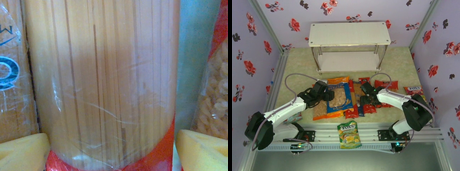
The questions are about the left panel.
How far is the red bag seen at column 217, row 95 displaced vertically from the end effector's aim, in the end effector frame?
[A] 26 millimeters up
[B] 26 millimeters down
-> [A] 26 millimeters up
which direction should the robot hand go, and how much, to face the brown box seen at column 7, row 85 straight on
[A] 53 millimeters left and 40 millimeters down
[B] 53 millimeters right and 40 millimeters down
[C] 53 millimeters left and 40 millimeters up
[D] 53 millimeters right and 40 millimeters up
-> [C] 53 millimeters left and 40 millimeters up
How much do the fingers need to go left or right to get in line with the red bag seen at column 217, row 95?
[A] 65 millimeters right
[B] 65 millimeters left
-> [A] 65 millimeters right
